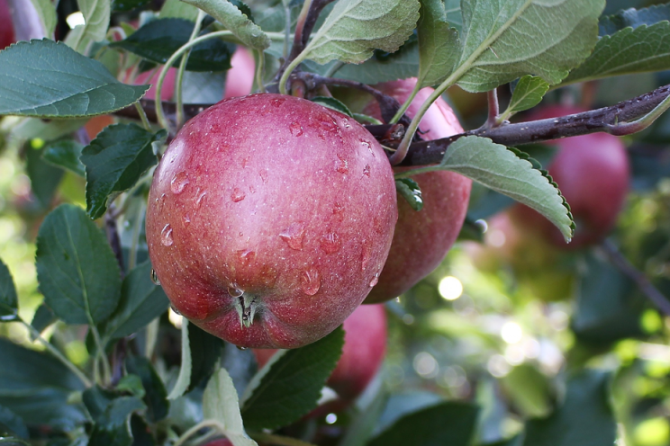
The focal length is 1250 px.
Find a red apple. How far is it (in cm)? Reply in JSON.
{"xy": [269, 218], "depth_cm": 33.9}
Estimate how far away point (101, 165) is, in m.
0.38
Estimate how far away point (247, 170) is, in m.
0.34
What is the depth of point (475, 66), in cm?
35.3
